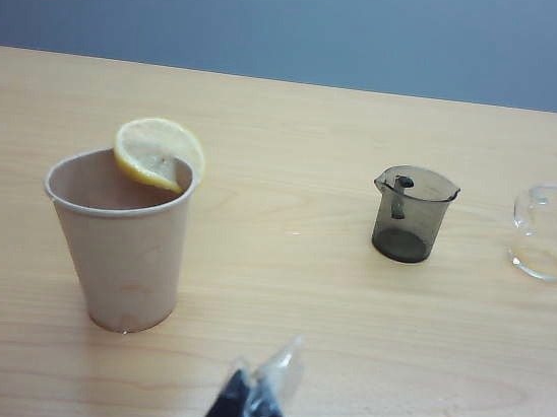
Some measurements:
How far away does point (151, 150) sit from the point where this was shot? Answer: 28.1 cm.
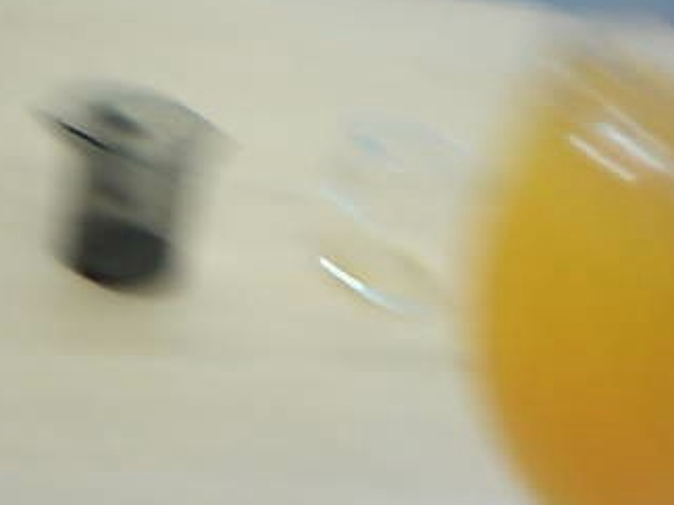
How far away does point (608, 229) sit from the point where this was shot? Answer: 14.8 cm.
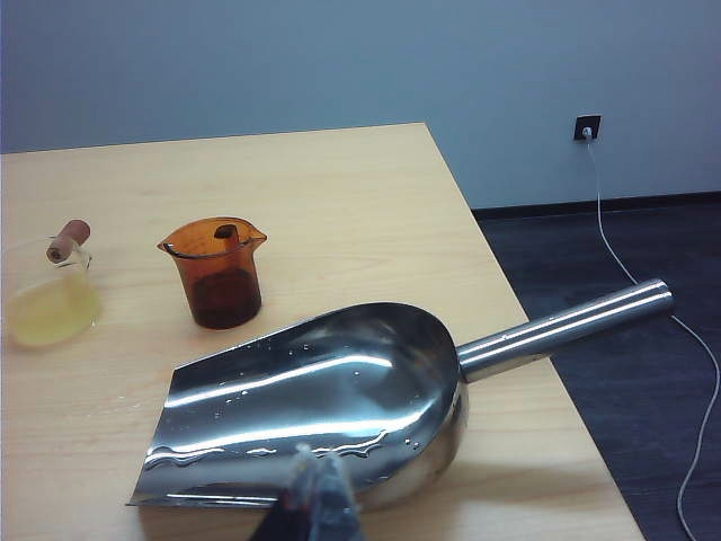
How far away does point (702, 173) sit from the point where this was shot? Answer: 205.7 cm.
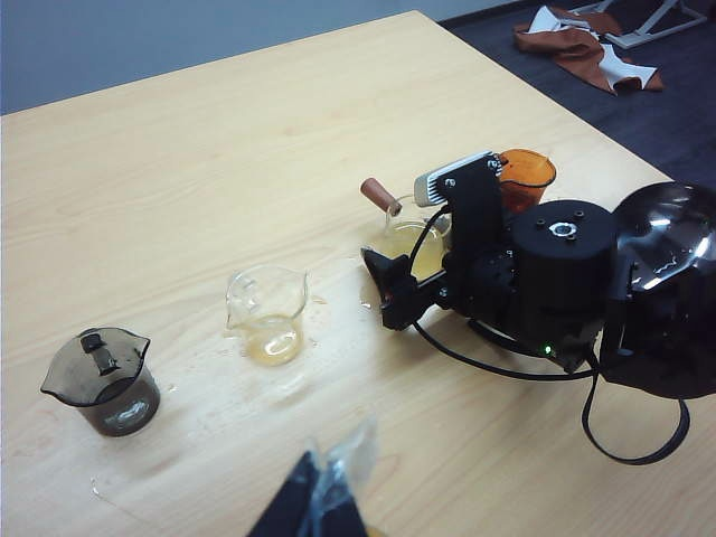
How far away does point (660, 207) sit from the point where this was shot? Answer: 50.2 cm.
